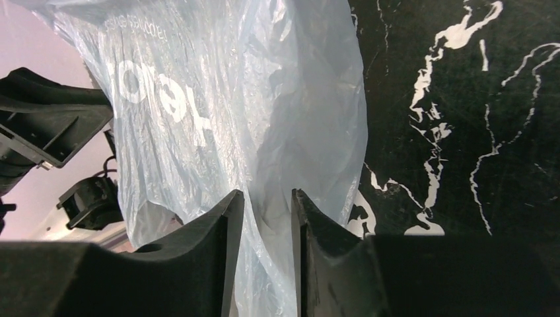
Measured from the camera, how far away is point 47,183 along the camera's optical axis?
708 millimetres

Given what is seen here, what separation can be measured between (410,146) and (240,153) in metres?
0.106

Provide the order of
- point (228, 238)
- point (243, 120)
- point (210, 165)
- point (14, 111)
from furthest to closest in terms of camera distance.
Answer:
point (14, 111)
point (210, 165)
point (243, 120)
point (228, 238)

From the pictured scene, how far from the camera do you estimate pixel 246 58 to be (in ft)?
0.549

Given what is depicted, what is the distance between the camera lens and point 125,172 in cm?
29.8

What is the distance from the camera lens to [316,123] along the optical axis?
165mm

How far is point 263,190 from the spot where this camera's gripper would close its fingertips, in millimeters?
37

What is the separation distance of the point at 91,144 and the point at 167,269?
2.842 ft

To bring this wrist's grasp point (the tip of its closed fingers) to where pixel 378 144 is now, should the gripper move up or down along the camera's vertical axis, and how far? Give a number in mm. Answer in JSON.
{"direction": "up", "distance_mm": 27}

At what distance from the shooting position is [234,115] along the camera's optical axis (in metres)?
0.192

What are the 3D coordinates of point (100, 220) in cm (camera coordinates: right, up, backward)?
(-30.7, -10.0, -48.5)

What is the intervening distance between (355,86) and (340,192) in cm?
6.7

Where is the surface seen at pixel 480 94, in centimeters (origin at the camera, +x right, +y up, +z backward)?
(7.8, 2.6, -11.1)

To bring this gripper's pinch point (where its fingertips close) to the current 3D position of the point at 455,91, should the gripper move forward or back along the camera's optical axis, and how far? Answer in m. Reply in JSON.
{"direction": "back", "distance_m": 0.032}

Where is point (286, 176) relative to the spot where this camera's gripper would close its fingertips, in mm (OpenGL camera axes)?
(11, 8, -30)

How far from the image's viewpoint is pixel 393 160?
152 millimetres

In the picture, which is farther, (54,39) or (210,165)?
(54,39)

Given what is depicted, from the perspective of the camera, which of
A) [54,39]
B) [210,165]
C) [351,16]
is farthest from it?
[54,39]

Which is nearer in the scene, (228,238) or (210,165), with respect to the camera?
(228,238)

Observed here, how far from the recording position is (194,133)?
0.235 metres

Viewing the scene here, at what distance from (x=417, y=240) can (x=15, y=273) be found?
0.045 metres

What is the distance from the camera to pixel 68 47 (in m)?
0.659

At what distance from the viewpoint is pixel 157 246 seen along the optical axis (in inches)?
2.98

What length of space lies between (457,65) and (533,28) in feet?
0.078

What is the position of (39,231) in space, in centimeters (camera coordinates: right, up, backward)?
(-40.8, -11.9, -47.9)

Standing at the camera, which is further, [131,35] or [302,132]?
[131,35]

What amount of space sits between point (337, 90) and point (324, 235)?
0.318 feet
